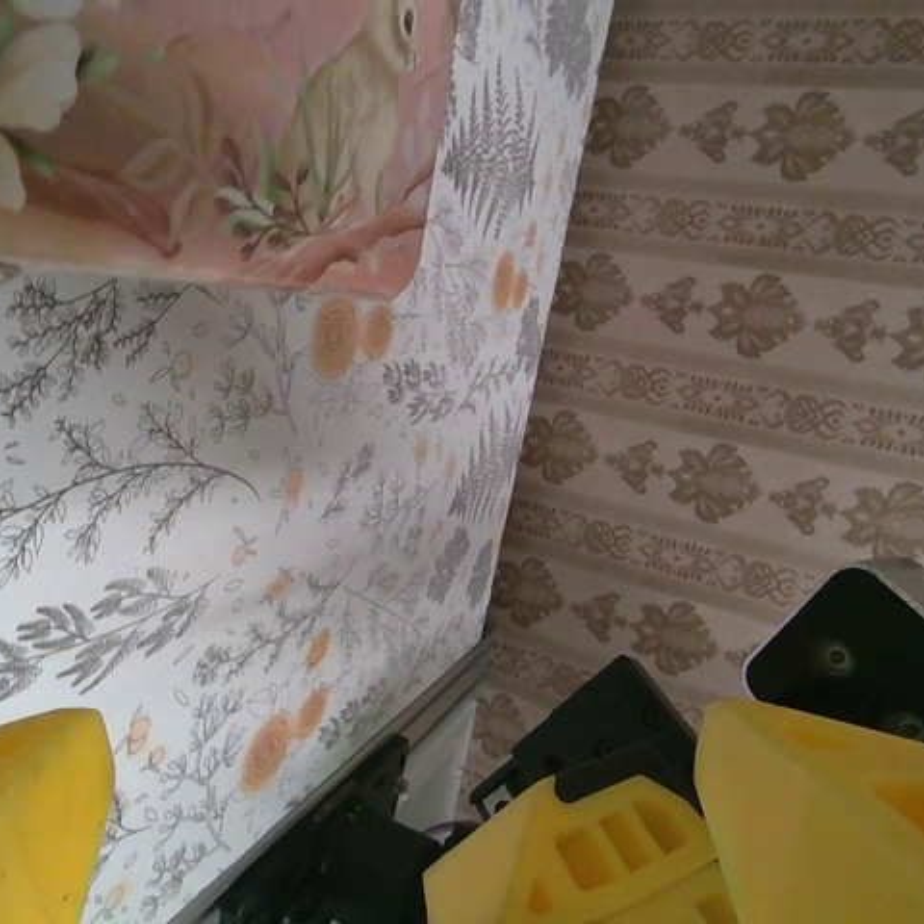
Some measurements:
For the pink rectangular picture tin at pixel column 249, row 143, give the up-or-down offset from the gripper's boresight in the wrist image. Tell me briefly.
About 7 cm up.
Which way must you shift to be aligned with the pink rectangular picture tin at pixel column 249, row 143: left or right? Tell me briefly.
Left.
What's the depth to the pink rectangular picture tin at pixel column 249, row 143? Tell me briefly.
Somewhere near 12 cm.
